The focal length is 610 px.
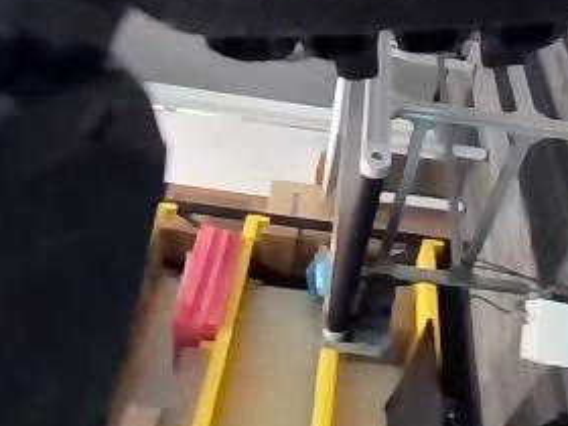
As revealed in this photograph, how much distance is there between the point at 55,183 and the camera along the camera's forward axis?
63 millimetres

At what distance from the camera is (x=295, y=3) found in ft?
0.22

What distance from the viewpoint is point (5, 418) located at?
0.07 meters

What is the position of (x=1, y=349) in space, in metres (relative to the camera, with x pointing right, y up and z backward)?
(-0.028, -0.014, -0.065)

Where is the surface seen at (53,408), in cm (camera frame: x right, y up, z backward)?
(-2.6, -2.2, -7.3)

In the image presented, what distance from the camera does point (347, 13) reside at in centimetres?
7.1

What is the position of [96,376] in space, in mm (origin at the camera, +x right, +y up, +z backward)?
(-22, -20, -78)

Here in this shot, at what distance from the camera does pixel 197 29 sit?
0.07 meters

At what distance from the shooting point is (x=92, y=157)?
0.07 metres

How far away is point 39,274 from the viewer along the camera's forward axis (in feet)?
0.21

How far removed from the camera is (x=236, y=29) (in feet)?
0.24

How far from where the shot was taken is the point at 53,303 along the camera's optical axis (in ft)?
0.22
